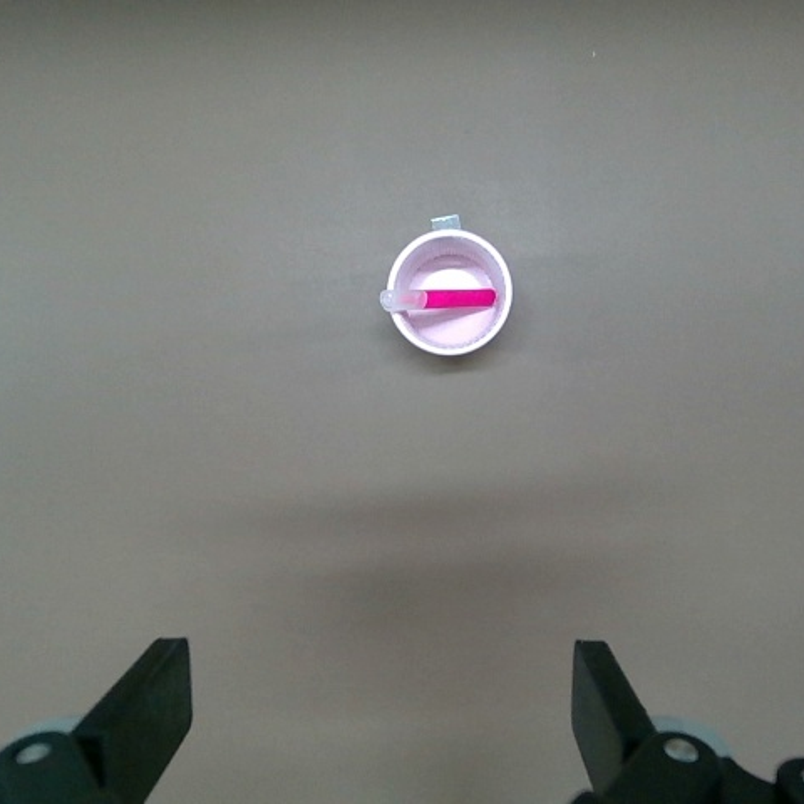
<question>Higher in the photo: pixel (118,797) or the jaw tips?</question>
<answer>The jaw tips</answer>
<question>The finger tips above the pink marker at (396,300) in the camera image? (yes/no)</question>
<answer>No</answer>
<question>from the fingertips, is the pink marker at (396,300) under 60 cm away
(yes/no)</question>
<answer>Yes</answer>
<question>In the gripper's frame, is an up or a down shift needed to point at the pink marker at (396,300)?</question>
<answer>Up</answer>
